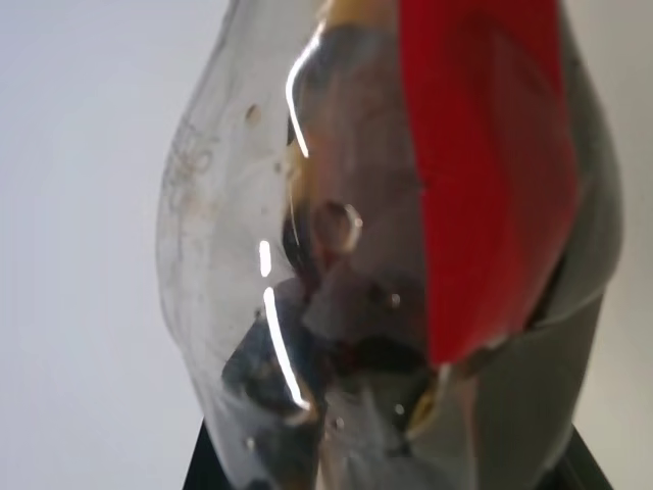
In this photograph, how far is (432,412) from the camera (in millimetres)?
64

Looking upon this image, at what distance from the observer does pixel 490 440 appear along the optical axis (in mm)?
63

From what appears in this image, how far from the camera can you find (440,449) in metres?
0.064

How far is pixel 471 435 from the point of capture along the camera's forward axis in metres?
0.064

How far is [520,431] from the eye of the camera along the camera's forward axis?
6.4 centimetres

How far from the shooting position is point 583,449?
0.244ft
